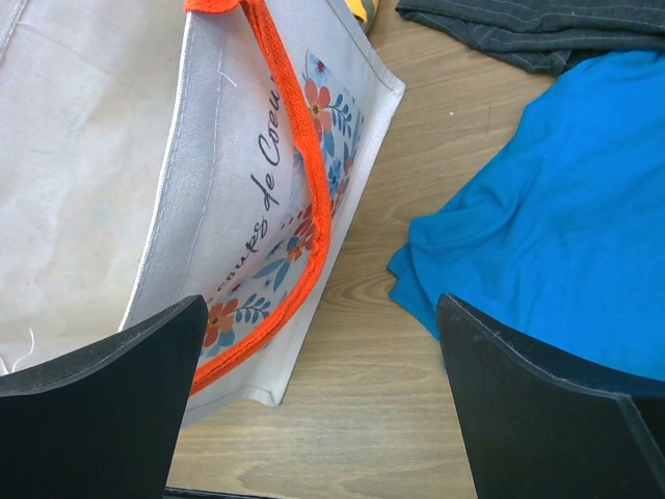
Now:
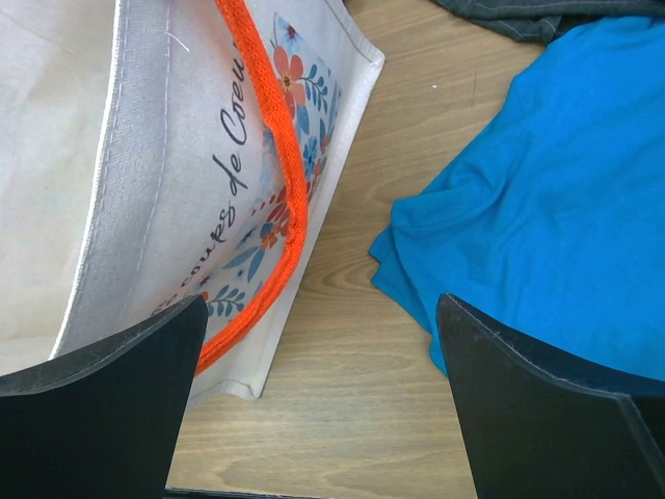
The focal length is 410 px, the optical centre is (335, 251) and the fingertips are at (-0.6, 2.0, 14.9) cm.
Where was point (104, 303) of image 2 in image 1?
[158, 299]
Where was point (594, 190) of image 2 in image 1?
[602, 213]
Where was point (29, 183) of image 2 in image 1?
[82, 197]
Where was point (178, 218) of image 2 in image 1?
[220, 229]
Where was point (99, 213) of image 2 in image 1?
[159, 221]
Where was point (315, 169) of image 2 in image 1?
[338, 189]
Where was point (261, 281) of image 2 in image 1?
[285, 291]
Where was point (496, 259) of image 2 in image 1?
[508, 275]
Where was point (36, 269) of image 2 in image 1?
[83, 275]
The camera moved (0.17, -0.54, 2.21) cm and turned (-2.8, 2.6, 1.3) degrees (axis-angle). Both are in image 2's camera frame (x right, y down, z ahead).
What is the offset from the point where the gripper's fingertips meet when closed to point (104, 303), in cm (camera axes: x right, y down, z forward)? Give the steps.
In image 1: (158, 299)
Lens distortion: small
Corrected for the turn = (158, 299) rotated by (2.8, -2.6, -1.3) degrees = (137, 284)
Parallax in x = 137 - 104 = 33 px
Pixels from centre = 137 - 335 = -198 px
Depth = (focal length * move right - pixels from centre * move ahead) / parallax = (410 * 0.17 - (-198) * 2.21) / 33 = (69.7 - (-437.58)) / 33 = 507.28 / 33 = 15.4 cm
Right of the camera = (x - centre x) * depth / focal length = (104 - 335) * 15.4 / 410 = -8.7 cm
Down from the camera = (y - centre y) * depth / focal length = (303 - 251) * 15.4 / 410 = 2.0 cm
From the fingertips = (right, down, depth) - fingertips = (-8.7, 2.0, 15.4) - (-0.6, 2.0, 14.9) = (-8.1, 0.0, 0.5) cm
Is that point where the fingertips would close? no
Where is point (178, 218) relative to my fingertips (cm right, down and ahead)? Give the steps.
In image 1: (220, 229)
Lens distortion: small, but the parallax is too slight for a reliable depth
Depth ≈ 17.2 cm
Right of the camera = (x - centre x) * depth / focal length = (178 - 335) * 17.2 / 410 = -6.6 cm
Down from the camera = (y - centre y) * depth / focal length = (218 - 251) * 17.2 / 410 = -1.4 cm
From the fingertips = (right, down, depth) - fingertips = (-6.6, -1.4, 17.2) - (-0.6, 2.0, 14.9) = (-6.0, -3.4, 2.3) cm
Is that point where the fingertips would close? no
